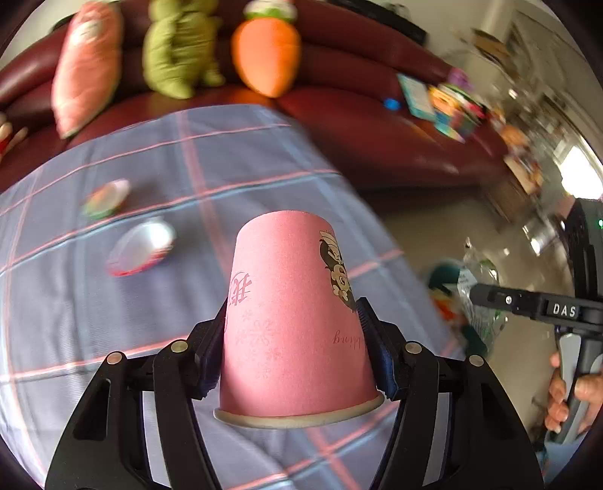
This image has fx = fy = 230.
depth from camera for point (234,317)
Give it in millimetres. 80
Checking: how far is the pink paper cup @ (294,317) from my camera right now in millimetres? 71
The table @ (113,339) vs point (180,353): is the first one nearer the camera? no
closest to cam between point (389,201) and point (175,331)? point (175,331)
Seen from the camera, which is farther off, point (369,127) or point (291,222)? point (369,127)
Need depth of point (468,122) from the camera. Give it in millimetres. 1019
